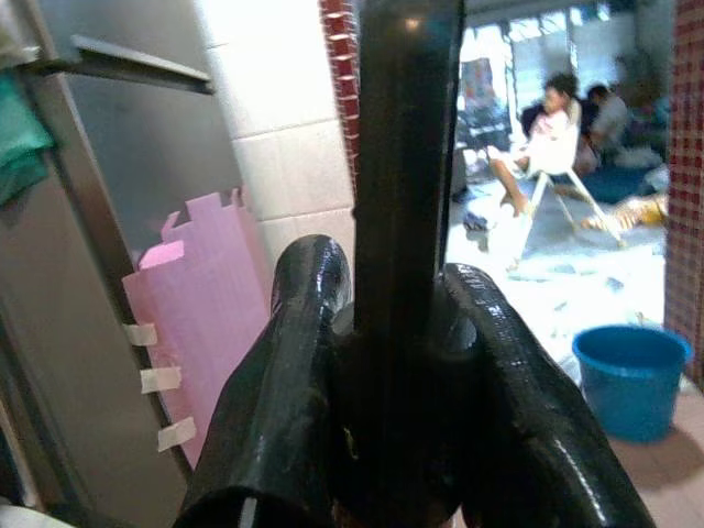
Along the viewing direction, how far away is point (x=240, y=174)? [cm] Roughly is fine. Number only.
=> 117
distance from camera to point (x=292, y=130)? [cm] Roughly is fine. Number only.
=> 112
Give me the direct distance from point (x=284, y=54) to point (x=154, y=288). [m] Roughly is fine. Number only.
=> 0.66
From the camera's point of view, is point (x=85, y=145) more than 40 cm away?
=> yes
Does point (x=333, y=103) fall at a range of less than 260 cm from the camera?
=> yes
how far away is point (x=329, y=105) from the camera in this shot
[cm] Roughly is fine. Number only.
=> 108
